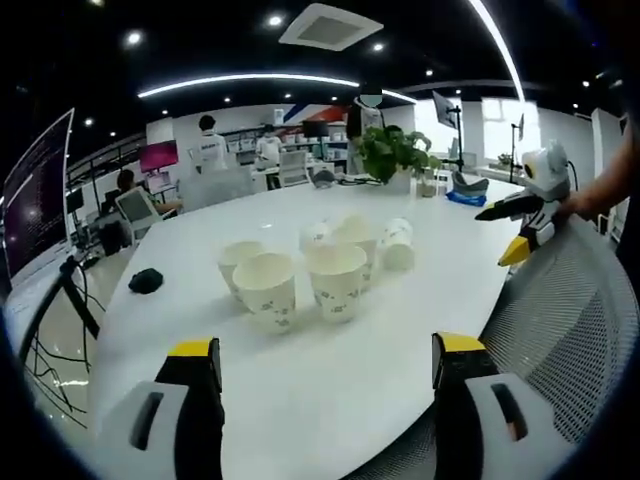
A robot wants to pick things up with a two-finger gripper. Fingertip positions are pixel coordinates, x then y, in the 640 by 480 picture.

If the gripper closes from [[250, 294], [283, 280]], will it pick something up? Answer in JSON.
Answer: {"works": false, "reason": "too_narrow"}

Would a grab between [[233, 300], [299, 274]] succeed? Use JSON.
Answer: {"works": true}

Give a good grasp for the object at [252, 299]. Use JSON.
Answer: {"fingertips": [[235, 302], [296, 273]]}

